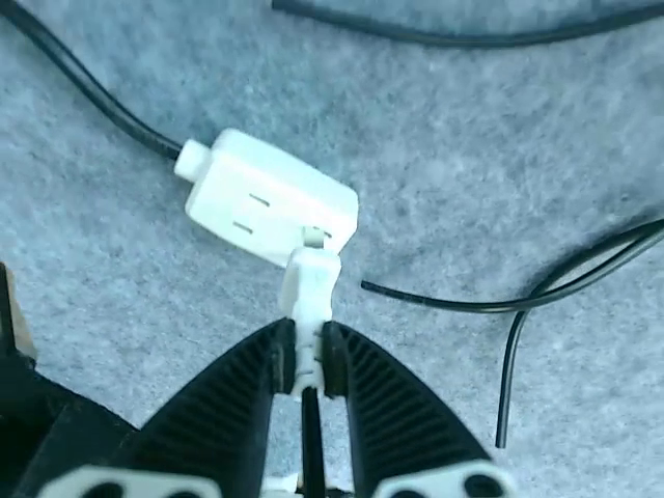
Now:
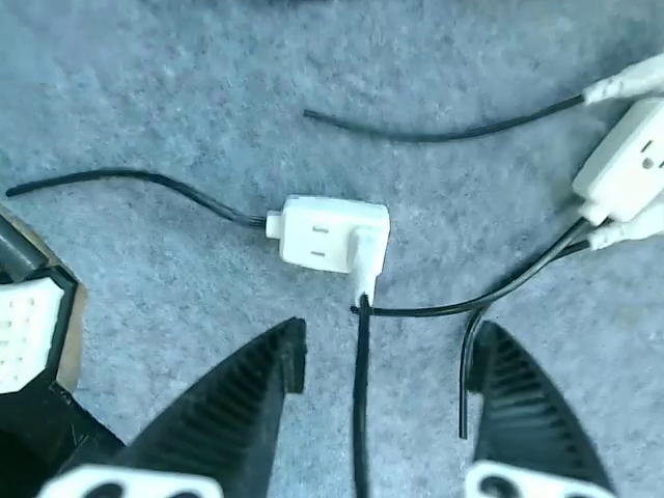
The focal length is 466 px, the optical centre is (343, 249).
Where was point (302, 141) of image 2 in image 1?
[276, 53]
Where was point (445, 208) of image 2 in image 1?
[506, 155]
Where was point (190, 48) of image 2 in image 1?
out of view
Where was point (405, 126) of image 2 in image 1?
[450, 18]
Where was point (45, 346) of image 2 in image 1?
out of view
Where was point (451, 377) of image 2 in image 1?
[491, 357]
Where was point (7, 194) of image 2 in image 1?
out of view
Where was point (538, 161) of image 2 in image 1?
out of view
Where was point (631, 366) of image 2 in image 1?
out of view
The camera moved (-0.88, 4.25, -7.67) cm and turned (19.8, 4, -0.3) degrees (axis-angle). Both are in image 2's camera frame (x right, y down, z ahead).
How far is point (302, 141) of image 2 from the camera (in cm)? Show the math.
Same point in image 1: (276, 53)
Lens distortion: small
With the camera's turn undone = (276, 53) rotated by (-19.8, -4, 0.3) degrees = (249, 223)
Disparity in y = 223 - 141 = 82 px
Pixels from centre = 223 - 249 = -26 px
Depth = (focal length * move down - pixels from centre * move ahead) / disparity = (466 * 4.25 - (-26) * (-7.67)) / 82 = (1980.5 - 199.42) / 82 = 1781.08 / 82 = 21.7 cm
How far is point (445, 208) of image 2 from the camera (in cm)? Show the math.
Same point in image 1: (506, 155)
Lens distortion: small
With the camera's turn undone = (506, 155) rotated by (-19.8, -4, 0.3) degrees = (469, 319)
Disparity in y = 319 - 208 = 111 px
Pixels from centre = 319 - 249 = 70 px
Depth = (focal length * move down - pixels from centre * move ahead) / disparity = (466 * 4.25 - 70 * (-7.67)) / 111 = (1980.5 - (-536.9)) / 111 = 2517.4 / 111 = 22.7 cm
